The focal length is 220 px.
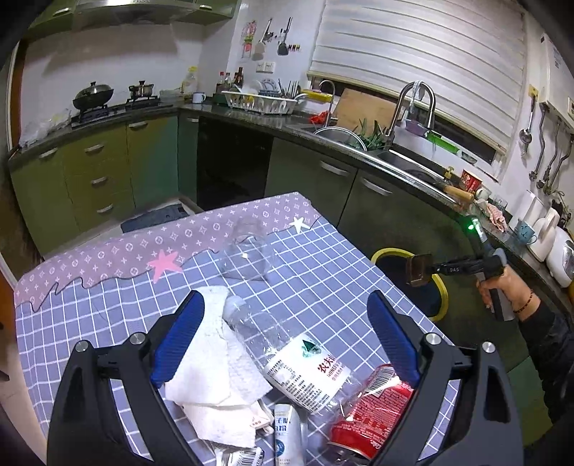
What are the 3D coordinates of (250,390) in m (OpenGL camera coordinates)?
(-0.028, -0.127, -0.145)

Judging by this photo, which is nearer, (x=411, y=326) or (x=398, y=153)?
(x=411, y=326)

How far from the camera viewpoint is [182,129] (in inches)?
50.42

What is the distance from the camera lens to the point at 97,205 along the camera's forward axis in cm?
105.6

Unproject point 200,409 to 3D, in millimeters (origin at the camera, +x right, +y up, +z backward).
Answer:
(-68, -138, -123)

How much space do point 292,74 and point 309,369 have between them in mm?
1648

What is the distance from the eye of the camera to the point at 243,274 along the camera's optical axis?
0.322m

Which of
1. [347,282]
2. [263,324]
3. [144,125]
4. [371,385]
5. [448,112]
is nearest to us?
[371,385]

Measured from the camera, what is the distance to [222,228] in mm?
376

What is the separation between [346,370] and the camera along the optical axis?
0.176m

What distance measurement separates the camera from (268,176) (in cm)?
102.3

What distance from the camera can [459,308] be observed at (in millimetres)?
667

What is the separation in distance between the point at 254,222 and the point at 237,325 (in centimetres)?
20.9

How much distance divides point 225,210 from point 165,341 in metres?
0.344

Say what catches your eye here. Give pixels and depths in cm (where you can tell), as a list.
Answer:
- clear plastic cup (248, 251)
- clear water bottle (298, 355)
- small white carton (287, 430)
- sink counter (395, 158): 92.7 cm
- red can (362, 427)
- checked tablecloth (323, 272): 35.7 cm

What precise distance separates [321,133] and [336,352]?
1.039 meters

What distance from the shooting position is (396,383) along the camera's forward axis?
162 millimetres

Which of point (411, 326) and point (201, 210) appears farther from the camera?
point (201, 210)
